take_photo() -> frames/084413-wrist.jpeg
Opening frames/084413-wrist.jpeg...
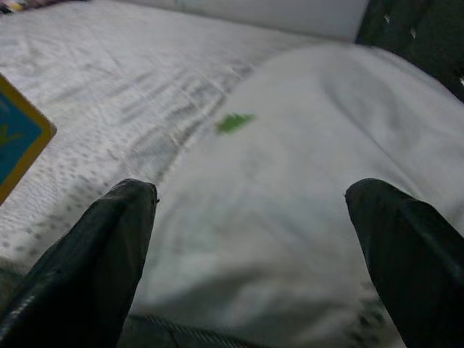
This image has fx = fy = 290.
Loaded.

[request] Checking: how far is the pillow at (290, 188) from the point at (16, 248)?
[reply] 12.0 inches.
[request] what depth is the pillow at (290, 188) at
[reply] 8.6 inches.
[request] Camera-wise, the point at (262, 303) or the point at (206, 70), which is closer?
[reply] The point at (262, 303).
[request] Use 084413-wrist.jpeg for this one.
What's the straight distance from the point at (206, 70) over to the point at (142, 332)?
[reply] 27.4 inches.
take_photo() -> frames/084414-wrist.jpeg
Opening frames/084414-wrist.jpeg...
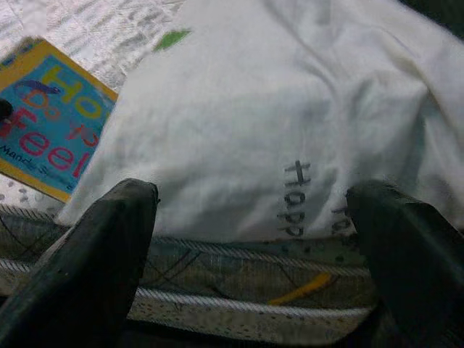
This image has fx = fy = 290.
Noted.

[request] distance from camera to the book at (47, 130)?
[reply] 11.6 inches.
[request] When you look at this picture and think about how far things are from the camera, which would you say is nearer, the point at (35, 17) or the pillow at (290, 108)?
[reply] The pillow at (290, 108).
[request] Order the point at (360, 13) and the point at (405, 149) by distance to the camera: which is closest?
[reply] The point at (405, 149).
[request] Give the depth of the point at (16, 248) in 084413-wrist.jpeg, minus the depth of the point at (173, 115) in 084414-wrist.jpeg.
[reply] 3.4 inches.
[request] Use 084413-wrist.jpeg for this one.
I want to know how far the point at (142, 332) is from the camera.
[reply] 10.4 inches.
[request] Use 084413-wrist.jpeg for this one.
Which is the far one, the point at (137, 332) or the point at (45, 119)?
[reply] The point at (45, 119).
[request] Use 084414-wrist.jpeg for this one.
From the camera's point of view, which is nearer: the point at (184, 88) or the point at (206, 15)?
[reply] The point at (184, 88).
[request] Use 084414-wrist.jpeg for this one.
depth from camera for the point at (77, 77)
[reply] 13.3 inches.
